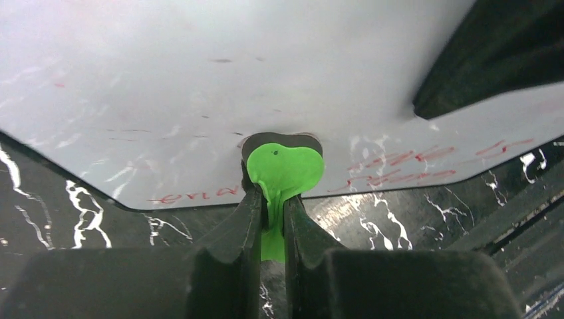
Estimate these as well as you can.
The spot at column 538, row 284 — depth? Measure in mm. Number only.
273

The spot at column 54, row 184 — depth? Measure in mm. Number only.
251

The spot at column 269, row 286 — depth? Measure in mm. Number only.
256

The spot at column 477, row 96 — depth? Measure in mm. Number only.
104

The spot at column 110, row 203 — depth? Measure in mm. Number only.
254

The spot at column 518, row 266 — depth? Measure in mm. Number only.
274

